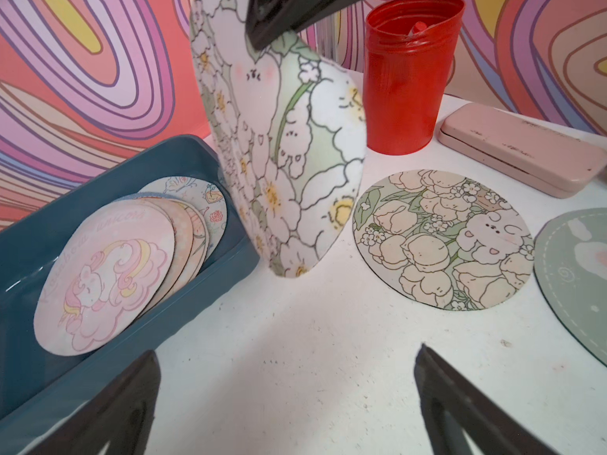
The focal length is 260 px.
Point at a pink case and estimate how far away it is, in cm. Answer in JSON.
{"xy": [547, 159], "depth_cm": 29.3}
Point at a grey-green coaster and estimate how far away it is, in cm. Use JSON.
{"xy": [576, 242], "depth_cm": 26.1}
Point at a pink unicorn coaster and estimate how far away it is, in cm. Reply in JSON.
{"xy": [107, 274], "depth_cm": 30.5}
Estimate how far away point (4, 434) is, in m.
0.202
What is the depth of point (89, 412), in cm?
6.6
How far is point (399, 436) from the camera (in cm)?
20.2
